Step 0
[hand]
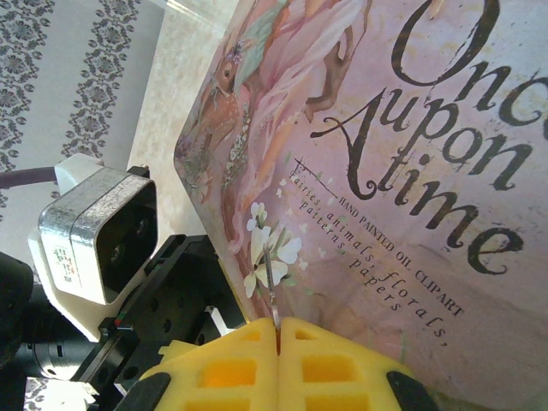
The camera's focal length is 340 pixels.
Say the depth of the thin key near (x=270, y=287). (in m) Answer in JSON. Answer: {"estimate_m": 0.120}
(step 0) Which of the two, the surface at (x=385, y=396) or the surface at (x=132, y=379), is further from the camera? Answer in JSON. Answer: {"estimate": "surface at (x=132, y=379)"}
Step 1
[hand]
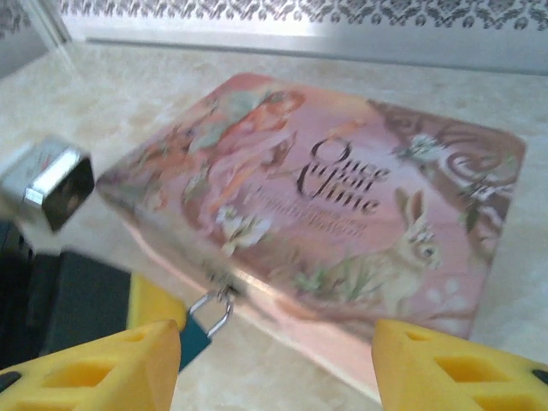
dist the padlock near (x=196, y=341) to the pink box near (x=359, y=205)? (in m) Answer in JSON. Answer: {"estimate_m": 0.120}
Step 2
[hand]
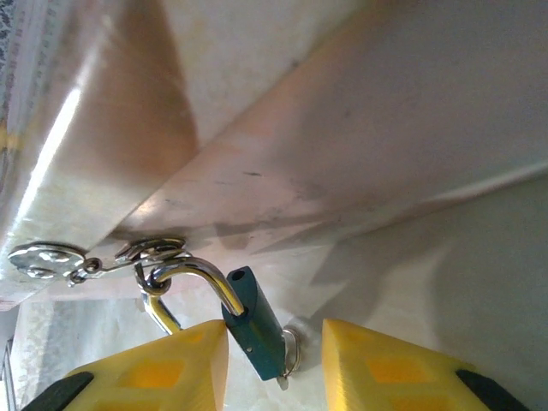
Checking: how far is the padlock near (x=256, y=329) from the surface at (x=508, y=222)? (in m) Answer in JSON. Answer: {"estimate_m": 0.067}
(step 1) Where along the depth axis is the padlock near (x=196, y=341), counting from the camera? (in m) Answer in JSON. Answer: {"estimate_m": 0.185}
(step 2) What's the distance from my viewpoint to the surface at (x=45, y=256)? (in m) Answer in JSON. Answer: {"estimate_m": 0.063}
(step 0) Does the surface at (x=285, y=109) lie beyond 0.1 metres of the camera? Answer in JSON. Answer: {"estimate": true}
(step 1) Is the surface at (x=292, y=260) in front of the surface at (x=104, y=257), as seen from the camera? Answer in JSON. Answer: {"estimate": true}
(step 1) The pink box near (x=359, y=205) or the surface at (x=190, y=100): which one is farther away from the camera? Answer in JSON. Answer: {"estimate": "surface at (x=190, y=100)"}
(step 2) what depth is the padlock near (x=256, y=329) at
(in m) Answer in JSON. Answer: {"estimate_m": 0.091}
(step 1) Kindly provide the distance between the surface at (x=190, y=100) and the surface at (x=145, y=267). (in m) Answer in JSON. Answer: {"estimate_m": 0.270}
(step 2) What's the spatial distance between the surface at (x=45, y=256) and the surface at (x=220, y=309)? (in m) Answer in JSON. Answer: {"estimate_m": 0.099}
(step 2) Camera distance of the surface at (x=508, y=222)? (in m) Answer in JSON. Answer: {"estimate_m": 0.076}
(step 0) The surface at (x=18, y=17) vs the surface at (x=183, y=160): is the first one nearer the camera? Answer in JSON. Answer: {"estimate": false}
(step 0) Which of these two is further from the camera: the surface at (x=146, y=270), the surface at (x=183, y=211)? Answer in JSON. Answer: {"estimate": "surface at (x=183, y=211)"}
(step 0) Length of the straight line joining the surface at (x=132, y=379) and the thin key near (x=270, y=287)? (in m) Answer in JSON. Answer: {"estimate_m": 0.075}
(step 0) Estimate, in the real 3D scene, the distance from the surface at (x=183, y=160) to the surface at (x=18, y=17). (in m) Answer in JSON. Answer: {"estimate_m": 0.617}
